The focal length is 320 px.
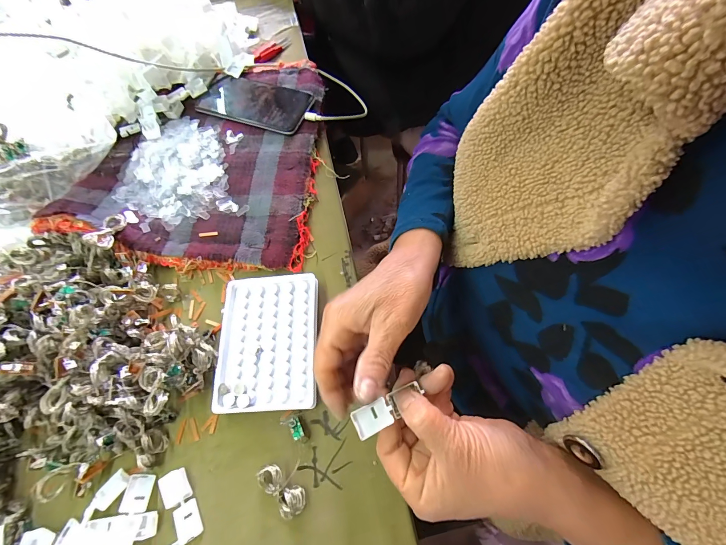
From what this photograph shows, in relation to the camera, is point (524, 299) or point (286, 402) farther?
point (286, 402)

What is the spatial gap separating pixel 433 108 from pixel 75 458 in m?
0.864

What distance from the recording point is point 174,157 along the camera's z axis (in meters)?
0.414

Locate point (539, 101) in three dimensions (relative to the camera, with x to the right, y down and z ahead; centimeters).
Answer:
(11.3, -11.0, 20.8)

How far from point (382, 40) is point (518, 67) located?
410 millimetres

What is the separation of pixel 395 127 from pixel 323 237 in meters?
0.523

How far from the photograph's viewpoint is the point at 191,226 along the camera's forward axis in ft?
1.232

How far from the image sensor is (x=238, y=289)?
343 mm

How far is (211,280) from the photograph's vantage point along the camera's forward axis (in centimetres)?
36.6

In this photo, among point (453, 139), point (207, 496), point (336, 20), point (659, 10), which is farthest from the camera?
point (336, 20)

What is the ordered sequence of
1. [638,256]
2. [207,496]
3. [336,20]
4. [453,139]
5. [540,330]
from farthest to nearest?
[336,20] > [453,139] > [207,496] > [540,330] > [638,256]

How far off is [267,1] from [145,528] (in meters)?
0.793

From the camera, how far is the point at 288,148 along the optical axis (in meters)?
0.417

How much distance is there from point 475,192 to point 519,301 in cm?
9.3

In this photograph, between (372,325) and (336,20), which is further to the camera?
(336,20)

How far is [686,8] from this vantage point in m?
0.121

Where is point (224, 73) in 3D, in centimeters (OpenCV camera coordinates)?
(-20.5, -29.4, 47.8)

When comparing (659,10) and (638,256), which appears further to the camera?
(638,256)

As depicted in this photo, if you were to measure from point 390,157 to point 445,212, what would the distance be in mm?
1171

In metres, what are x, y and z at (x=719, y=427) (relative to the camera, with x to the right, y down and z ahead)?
(0.186, 0.081, 0.169)

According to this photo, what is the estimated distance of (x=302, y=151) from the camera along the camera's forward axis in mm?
413

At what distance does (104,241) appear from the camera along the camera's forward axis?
13.59 inches

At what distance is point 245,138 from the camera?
1.410 ft
